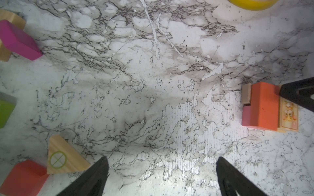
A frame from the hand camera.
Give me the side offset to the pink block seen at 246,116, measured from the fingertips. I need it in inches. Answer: 5.2 in right
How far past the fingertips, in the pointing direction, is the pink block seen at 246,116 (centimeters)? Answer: 7.9 cm
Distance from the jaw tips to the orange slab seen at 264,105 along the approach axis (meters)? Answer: 0.070 m
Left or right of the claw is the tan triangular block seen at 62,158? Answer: Left
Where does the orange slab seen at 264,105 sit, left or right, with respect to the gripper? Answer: Right
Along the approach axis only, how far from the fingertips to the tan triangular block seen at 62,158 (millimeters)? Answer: 26 mm
